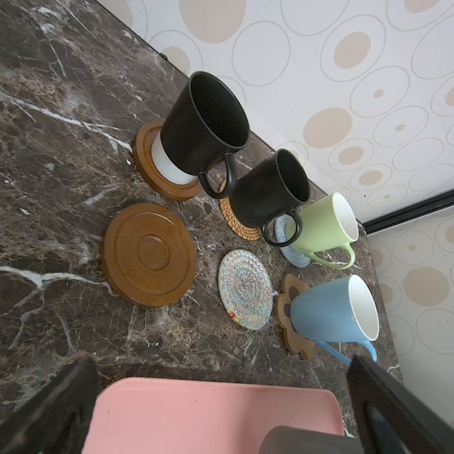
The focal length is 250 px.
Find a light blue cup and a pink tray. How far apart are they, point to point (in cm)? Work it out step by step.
Light blue cup: at (334, 314), depth ≈ 34.2 cm
Pink tray: at (152, 415), depth ≈ 23.1 cm
Difference across the image ≈ 21.9 cm
Depth difference = 34.2 - 23.1 = 11.1 cm
Straight-line distance = √(difference across the image² + depth difference²) = √(21.9² + 11.1²) = 24.6 cm
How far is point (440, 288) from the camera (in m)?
0.688
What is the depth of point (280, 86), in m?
0.505
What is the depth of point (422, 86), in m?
0.491
